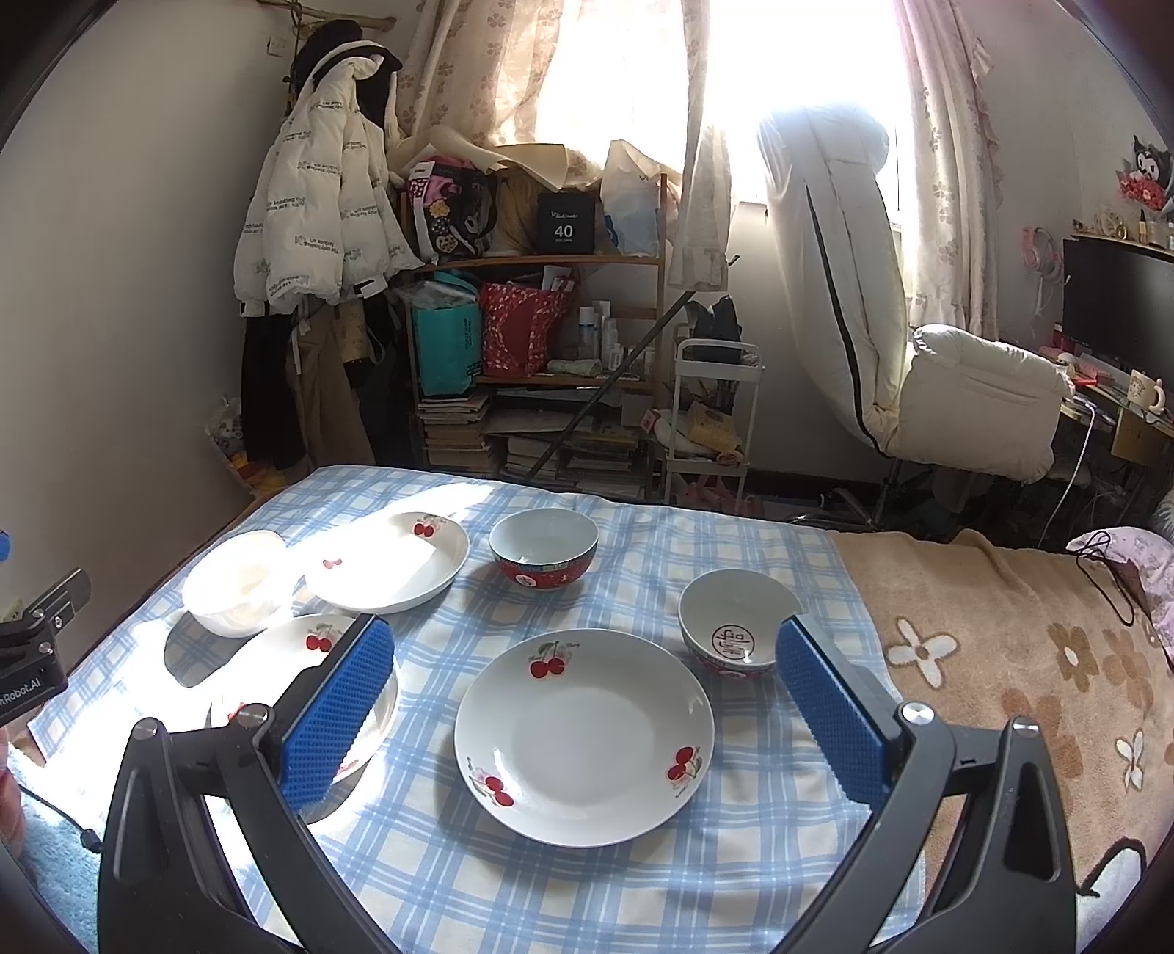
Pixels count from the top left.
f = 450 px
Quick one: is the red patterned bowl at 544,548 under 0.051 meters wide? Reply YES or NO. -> NO.
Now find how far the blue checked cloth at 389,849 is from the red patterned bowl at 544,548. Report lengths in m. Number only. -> 0.348
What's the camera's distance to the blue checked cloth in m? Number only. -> 0.212
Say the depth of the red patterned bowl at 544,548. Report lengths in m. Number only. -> 0.497
